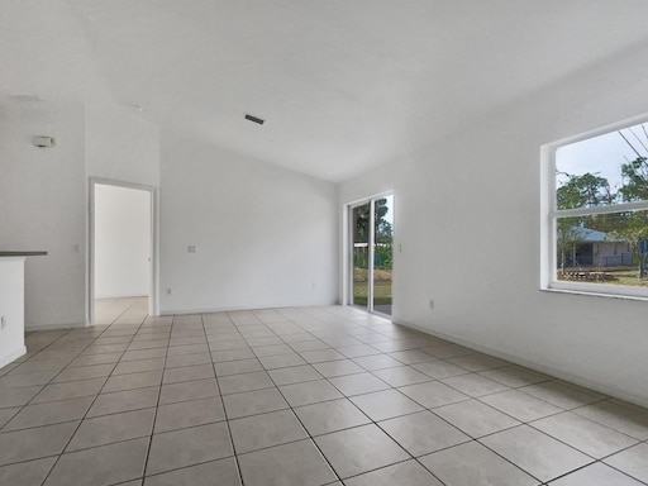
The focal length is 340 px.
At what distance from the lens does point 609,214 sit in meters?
2.54

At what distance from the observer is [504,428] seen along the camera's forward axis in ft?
6.29

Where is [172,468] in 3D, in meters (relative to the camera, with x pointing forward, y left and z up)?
(1.63, 0.73, -1.10)

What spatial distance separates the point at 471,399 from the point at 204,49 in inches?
148

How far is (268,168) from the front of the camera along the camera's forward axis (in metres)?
6.60

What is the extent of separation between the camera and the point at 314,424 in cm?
203

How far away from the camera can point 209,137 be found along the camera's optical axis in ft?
19.1

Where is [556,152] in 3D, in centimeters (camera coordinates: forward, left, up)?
(290, -202, 78)

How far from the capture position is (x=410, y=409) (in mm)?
2198

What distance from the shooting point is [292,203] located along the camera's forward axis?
6726 millimetres

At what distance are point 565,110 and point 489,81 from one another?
642 mm

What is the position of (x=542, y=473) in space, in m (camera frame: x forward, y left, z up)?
(1.50, -1.04, -1.10)

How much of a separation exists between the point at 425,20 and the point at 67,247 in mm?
5247

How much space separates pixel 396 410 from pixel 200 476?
123cm

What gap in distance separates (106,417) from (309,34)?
3.08 meters

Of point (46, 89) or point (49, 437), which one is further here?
point (46, 89)

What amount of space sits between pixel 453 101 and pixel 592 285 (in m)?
2.02

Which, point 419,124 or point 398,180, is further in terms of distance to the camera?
point 398,180

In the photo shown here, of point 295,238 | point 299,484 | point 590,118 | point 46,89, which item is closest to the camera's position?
point 299,484

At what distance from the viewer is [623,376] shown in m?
2.24

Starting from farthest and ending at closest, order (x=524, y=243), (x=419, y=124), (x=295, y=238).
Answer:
(x=295, y=238) > (x=419, y=124) > (x=524, y=243)

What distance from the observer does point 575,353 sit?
2.55m
